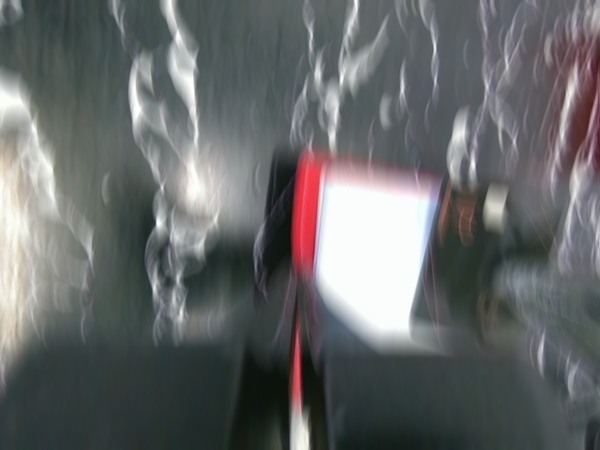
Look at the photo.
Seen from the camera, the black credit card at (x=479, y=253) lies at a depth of 18.0 cm.
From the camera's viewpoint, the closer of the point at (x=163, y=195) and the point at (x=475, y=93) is the point at (x=163, y=195).
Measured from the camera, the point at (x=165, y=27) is 13.3 cm away.
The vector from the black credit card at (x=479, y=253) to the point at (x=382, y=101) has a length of 8.9 cm.
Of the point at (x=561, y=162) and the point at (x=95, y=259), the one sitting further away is the point at (x=561, y=162).
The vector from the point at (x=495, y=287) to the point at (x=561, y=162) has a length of 14.3 cm.
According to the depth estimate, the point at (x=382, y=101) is 18.1 cm from the camera.
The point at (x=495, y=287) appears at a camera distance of 17.7 cm.
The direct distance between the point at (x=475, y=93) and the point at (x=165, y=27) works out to 16.8 cm.
